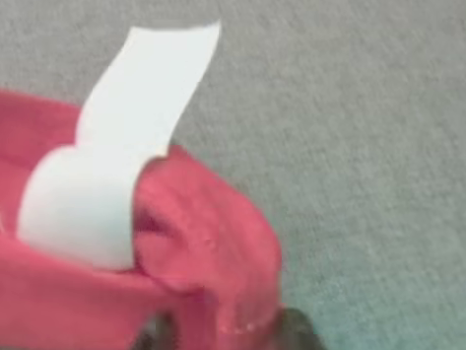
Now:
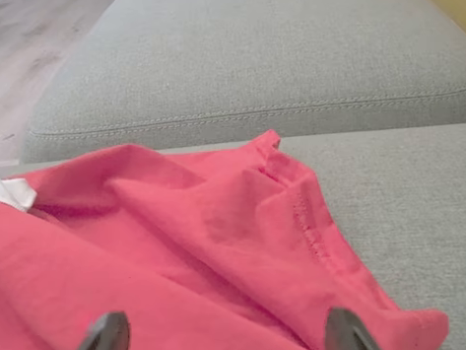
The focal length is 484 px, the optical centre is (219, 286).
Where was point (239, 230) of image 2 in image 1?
moved
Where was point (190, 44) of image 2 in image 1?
out of view
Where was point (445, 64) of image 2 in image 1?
out of view
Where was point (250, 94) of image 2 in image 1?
out of view
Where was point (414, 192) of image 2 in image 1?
out of view
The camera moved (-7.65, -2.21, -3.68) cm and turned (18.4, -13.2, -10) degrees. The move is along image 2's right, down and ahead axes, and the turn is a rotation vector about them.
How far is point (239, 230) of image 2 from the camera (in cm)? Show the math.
Match in image 1: it moved, so can't triangulate
Depth by eye ≈ 23.7 cm
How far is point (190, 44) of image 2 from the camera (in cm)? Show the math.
Match in image 1: out of view, so can't triangulate
Depth by eye ≈ 57.9 cm
